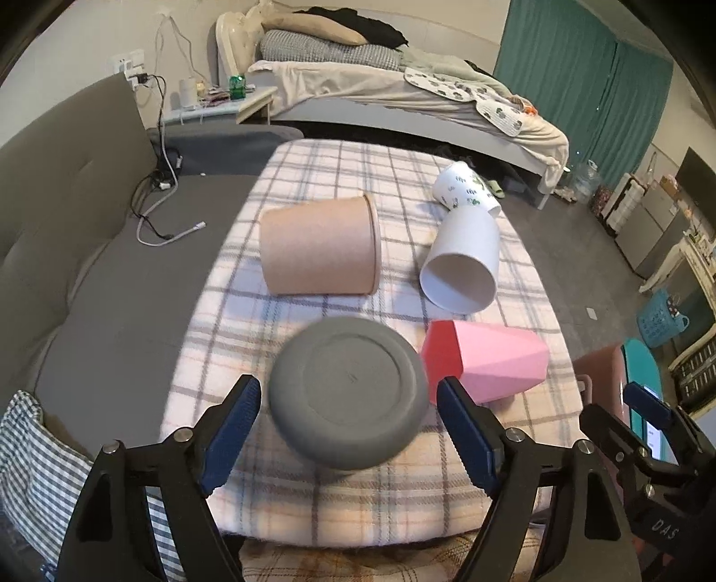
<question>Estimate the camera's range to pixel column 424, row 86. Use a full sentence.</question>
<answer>Pixel column 424, row 86 has a depth from the camera of 105.6 centimetres.</answer>
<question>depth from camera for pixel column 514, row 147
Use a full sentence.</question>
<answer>The range from the camera to pixel column 514, row 147 is 119.7 centimetres.</answer>
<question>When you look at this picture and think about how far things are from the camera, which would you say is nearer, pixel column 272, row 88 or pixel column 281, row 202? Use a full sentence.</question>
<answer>Out of pixel column 272, row 88 and pixel column 281, row 202, closest to the camera is pixel column 281, row 202.</answer>
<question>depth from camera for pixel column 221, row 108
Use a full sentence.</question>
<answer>From the lens, pixel column 221, row 108 is about 75.7 centimetres away.</answer>
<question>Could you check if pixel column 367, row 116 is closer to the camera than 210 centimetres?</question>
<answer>Yes</answer>
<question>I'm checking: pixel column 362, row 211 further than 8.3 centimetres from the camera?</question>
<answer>Yes</answer>
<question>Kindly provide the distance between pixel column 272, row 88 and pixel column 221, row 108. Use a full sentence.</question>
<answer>The Euclidean distance from pixel column 272, row 88 to pixel column 221, row 108 measures 41.9 centimetres.</answer>
